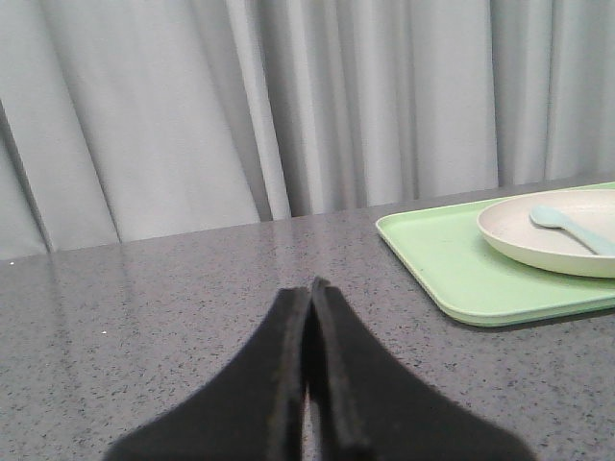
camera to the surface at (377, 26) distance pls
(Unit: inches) 24.0
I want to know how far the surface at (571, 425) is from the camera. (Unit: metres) 0.230
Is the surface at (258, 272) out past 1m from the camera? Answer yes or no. no
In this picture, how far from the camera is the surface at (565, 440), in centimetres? 22.2
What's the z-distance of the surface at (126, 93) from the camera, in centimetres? 60.6
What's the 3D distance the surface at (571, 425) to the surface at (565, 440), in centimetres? 1.1
